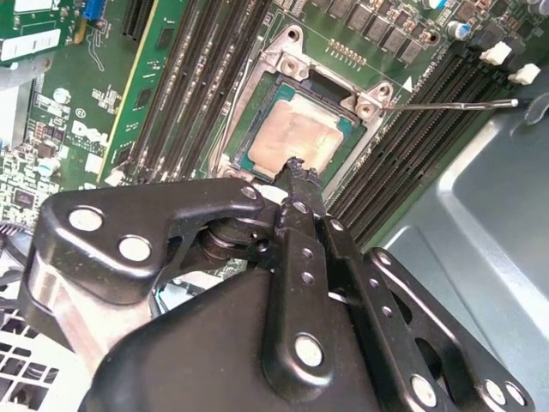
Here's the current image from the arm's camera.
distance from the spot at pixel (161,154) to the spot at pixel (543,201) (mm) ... 192
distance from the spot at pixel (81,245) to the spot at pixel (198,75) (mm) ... 132
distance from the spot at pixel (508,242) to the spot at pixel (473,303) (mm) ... 33
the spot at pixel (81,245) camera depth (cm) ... 6.2
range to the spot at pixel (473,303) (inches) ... 6.2
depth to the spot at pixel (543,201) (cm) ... 15.1
